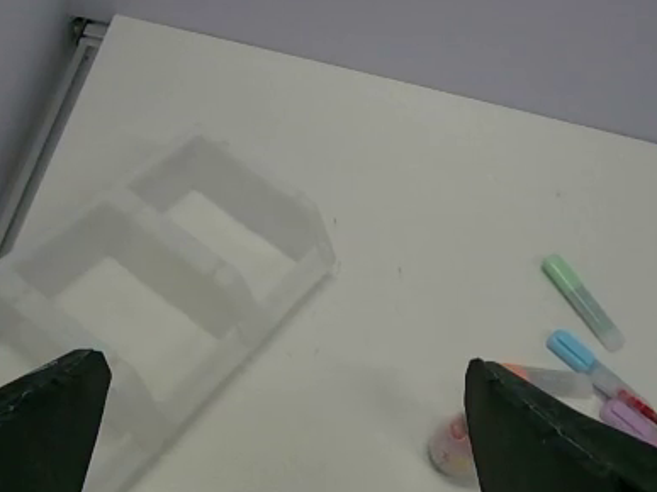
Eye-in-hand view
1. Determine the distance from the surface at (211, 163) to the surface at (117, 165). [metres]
0.110 m
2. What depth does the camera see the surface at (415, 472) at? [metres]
0.557 m
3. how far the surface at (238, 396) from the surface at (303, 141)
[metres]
0.326 m
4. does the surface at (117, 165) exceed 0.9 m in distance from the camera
no
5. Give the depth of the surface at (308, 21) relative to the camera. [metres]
0.834 m
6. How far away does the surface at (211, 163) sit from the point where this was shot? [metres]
0.646 m
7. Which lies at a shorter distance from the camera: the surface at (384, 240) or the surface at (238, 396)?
the surface at (238, 396)
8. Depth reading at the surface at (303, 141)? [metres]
0.769 m
